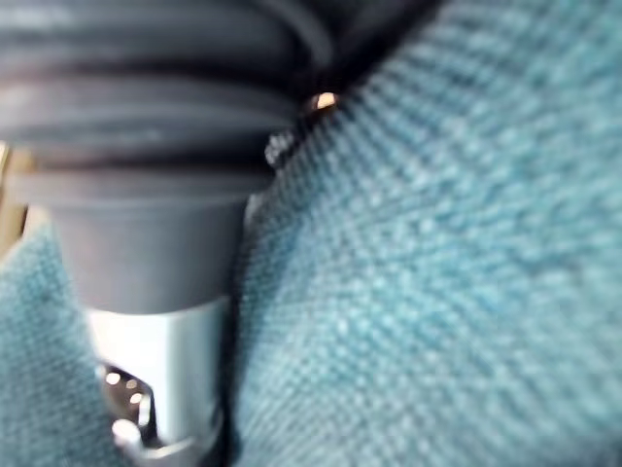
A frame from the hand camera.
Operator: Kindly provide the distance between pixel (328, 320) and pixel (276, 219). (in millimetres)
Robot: 35 millimetres.
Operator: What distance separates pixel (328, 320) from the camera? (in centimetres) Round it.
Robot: 7 centimetres.
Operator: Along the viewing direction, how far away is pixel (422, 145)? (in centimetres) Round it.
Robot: 6 centimetres.
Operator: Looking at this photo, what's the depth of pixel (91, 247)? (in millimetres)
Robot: 74 millimetres.
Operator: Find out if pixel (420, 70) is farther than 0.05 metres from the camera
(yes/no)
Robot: Yes.
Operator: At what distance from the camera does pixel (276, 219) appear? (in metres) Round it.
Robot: 0.09 metres.
